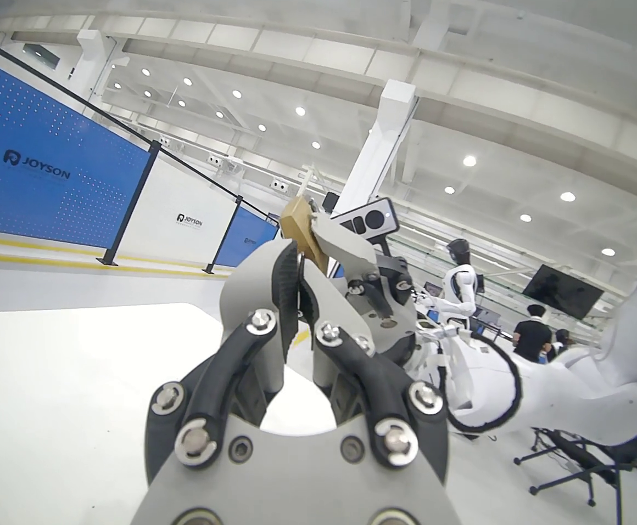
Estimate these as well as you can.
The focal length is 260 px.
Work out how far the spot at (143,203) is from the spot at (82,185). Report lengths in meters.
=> Approx. 0.53 metres
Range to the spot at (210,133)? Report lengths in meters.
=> Approx. 5.93 metres
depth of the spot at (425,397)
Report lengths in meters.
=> Approx. 0.07 metres
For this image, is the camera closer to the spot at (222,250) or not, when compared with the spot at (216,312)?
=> No
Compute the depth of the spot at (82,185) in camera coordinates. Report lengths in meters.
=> Approx. 1.73 metres
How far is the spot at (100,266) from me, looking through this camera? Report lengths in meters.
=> Approx. 1.97 metres
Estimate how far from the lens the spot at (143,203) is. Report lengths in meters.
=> Approx. 2.24 metres
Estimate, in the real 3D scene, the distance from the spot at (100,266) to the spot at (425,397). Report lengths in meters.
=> Approx. 2.60 metres
